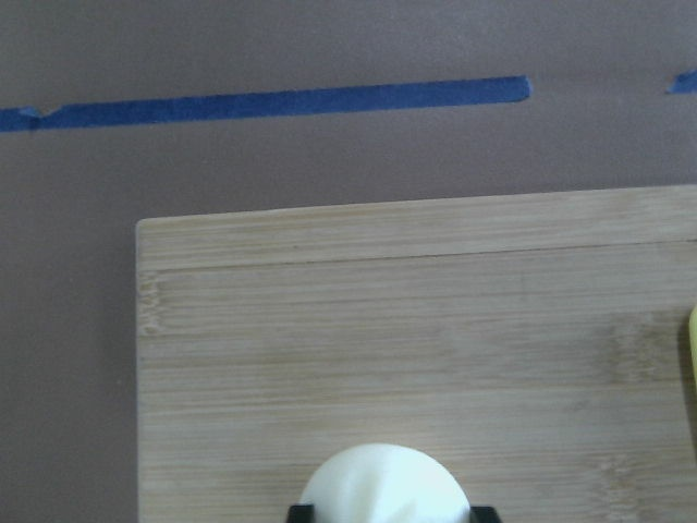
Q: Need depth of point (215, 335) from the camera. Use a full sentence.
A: The distance from the camera to point (215, 335) is 176 millimeters.
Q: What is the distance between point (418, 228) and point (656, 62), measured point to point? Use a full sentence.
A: The vector from point (418, 228) to point (656, 62) has a length of 115 millimeters.
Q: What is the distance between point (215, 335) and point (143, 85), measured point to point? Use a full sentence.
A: The straight-line distance between point (215, 335) and point (143, 85) is 107 millimeters.
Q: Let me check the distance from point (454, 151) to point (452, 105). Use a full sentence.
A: Point (454, 151) and point (452, 105) are 19 millimeters apart.
